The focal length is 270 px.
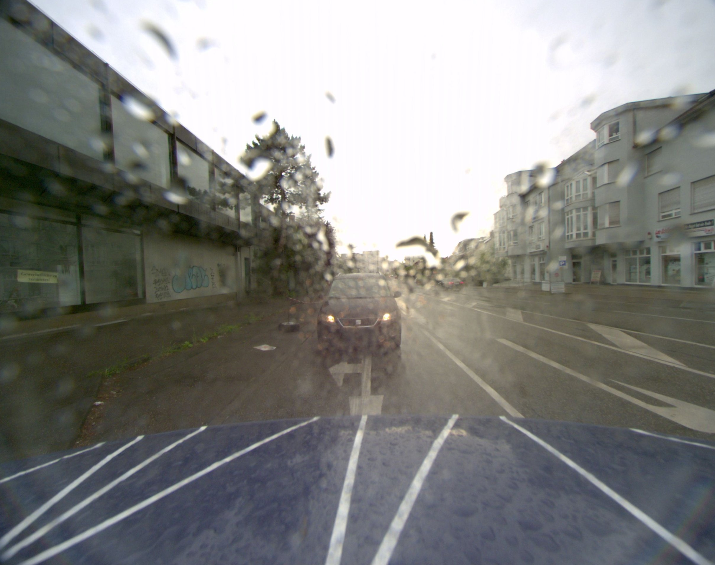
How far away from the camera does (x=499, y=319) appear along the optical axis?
9.42 meters

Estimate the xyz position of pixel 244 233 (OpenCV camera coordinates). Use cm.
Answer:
(-644, -281, 1558)

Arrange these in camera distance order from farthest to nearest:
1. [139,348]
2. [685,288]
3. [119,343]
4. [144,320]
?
[685,288] → [144,320] → [119,343] → [139,348]

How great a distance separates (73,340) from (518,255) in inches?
1407

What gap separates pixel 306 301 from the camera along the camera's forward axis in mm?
18716

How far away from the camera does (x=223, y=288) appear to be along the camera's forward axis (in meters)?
15.8

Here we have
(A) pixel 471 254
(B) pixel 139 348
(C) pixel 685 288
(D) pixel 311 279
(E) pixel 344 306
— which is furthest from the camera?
(A) pixel 471 254

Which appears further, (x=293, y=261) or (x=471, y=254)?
(x=471, y=254)

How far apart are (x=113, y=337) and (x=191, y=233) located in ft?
18.6

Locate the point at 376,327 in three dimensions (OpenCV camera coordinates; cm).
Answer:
(39, 88, 533)

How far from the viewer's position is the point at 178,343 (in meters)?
6.80

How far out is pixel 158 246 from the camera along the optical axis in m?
11.0

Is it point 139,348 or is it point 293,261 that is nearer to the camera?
point 139,348

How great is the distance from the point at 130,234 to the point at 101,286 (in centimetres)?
255

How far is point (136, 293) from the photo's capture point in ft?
36.9

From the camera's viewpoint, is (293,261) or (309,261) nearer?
(293,261)

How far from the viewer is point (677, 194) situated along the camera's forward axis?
14863 mm

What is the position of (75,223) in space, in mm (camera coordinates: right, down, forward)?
(-8076, -1703, 7957)

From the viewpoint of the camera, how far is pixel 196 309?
13.3 meters

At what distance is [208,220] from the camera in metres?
12.1

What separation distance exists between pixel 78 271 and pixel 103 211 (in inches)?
75.3

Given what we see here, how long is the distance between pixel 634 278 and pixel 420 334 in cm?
2114

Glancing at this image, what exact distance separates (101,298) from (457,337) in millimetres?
12750
